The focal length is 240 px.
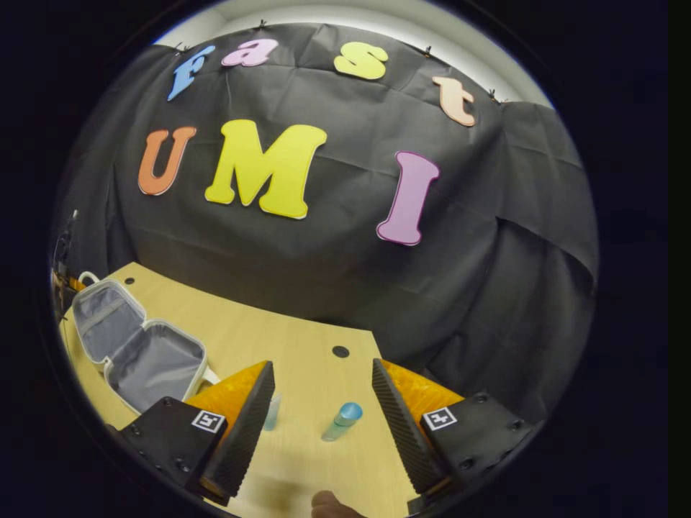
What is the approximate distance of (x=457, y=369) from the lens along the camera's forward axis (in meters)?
0.927

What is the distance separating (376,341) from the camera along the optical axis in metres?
0.875

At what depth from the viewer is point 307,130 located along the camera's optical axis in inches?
23.87

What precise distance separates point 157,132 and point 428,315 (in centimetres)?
134.2

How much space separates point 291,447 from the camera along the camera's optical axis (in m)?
0.299

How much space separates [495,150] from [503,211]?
10.98 inches

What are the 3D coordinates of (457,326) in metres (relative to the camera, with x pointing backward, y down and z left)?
(-0.932, 0.327, -0.509)

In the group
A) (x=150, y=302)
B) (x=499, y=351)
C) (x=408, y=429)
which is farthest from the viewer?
(x=499, y=351)

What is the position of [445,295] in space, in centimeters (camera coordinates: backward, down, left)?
(-84.0, 14.7, -38.5)

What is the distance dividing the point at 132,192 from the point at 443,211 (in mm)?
1144

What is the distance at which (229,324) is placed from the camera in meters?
0.617

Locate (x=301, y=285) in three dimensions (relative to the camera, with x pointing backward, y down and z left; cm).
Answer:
(-75.7, 9.8, 14.1)

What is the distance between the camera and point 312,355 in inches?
24.54

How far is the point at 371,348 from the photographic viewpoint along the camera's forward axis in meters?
0.757

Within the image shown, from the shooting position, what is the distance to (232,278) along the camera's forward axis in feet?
2.355

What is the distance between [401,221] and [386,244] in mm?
98

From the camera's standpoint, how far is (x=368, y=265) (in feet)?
2.494

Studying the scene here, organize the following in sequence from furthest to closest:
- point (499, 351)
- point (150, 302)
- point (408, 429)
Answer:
point (499, 351) > point (150, 302) > point (408, 429)

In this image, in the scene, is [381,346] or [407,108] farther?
[381,346]

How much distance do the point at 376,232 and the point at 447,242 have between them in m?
0.274

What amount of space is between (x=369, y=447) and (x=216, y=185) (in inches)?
35.31

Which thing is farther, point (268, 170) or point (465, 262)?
point (465, 262)

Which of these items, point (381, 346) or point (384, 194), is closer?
point (384, 194)
